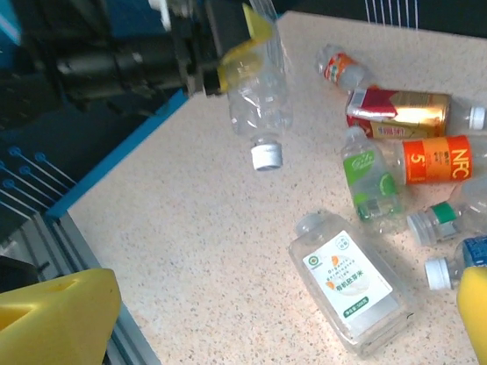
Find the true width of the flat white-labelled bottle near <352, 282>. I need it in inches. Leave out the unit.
3.4
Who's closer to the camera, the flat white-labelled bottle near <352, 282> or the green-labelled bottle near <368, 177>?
flat white-labelled bottle
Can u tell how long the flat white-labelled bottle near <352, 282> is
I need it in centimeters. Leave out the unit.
16.2
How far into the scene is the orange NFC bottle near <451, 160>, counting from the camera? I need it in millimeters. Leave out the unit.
407
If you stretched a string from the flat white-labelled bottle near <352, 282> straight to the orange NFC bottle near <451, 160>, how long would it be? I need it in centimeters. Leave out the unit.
18.7
